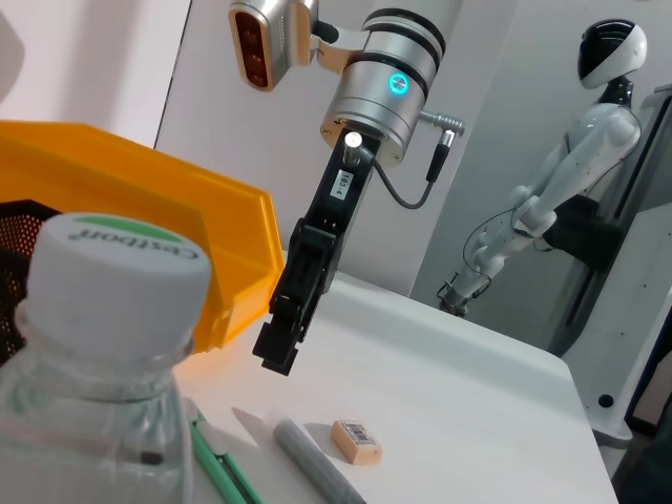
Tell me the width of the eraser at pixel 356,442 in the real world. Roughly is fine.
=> approximately 22 mm
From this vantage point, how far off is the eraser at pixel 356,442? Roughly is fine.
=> approximately 414 mm
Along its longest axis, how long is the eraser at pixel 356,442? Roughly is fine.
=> approximately 36 mm
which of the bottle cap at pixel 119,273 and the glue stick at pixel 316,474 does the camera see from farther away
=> the glue stick
